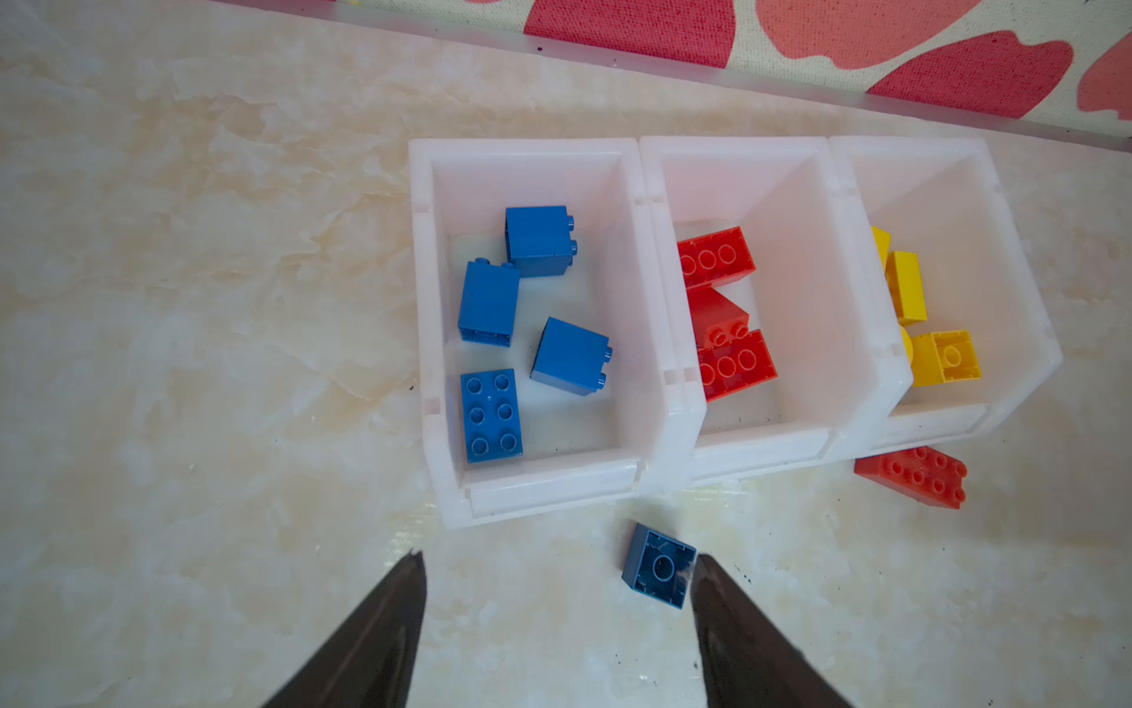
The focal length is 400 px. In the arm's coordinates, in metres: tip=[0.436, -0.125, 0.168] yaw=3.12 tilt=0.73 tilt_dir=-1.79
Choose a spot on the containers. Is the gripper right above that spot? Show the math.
Containers: at (551, 489)
Going straight down, the gripper lands at: (521, 507)
Error right in the picture ≈ 0.015 m
Error up in the picture ≈ 0.008 m
Picture right, in the arm's axes = (cos(yaw), sin(yaw)) = (cos(3.12), sin(3.12)) = (-1.000, 0.022)
Picture up, in the arm's axes = (-sin(yaw), cos(yaw)) = (-0.022, -1.000)
Move = error right * picture right + error up * picture up = 0.015 * (-1.000, 0.022) + 0.008 * (-0.022, -1.000) = (-0.015, -0.008) m
Goal = tip + move = (0.436, -0.125) + (-0.015, -0.008) = (0.421, -0.133) m
Length of the move = sqrt((-0.015)^2 + (-0.008)^2) = 0.017 m
Lined up (within 0.02 m)? 0.017 < 0.02, so yes
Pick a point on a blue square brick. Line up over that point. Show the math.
Blue square brick: at (660, 573)
Going straight down, the gripper lands at: (521, 507)
Error right in the picture ≈ 0.082 m
Error up in the picture ≈ -0.037 m
Picture right, in the arm's axes = (cos(yaw), sin(yaw)) = (cos(3.12), sin(3.12)) = (-1.000, 0.022)
Picture up, in the arm's axes = (-sin(yaw), cos(yaw)) = (-0.022, -1.000)
Move = error right * picture right + error up * picture up = 0.082 * (-1.000, 0.022) + (-0.037) * (-0.022, -1.000) = (-0.081, 0.039) m
Goal = tip + move = (0.436, -0.125) + (-0.081, 0.039) = (0.355, -0.086) m
Length of the move = sqrt((-0.081)^2 + 0.039^2) = 0.090 m
Lined up before the move (within 0.02 m)? 0.090 >= 0.02, so no
